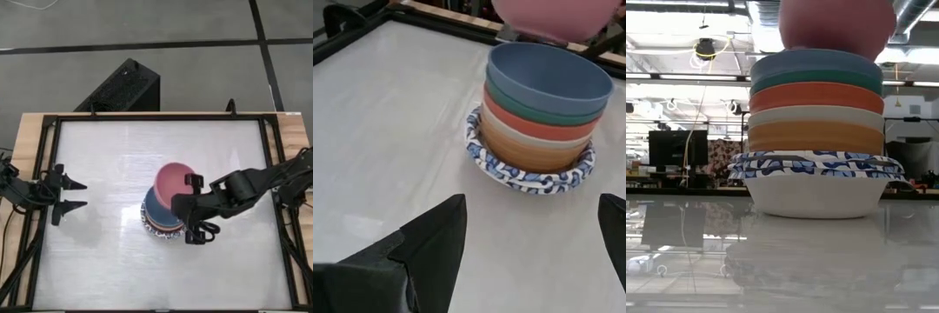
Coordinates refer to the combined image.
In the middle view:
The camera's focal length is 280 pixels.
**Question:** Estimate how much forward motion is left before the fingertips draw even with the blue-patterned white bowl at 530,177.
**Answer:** Approx. 20.7cm.

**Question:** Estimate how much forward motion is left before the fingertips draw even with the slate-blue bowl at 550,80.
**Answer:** Approx. 29.3cm.

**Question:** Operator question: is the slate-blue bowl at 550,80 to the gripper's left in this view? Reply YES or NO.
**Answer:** NO

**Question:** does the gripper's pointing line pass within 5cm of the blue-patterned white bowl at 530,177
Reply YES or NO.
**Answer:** NO

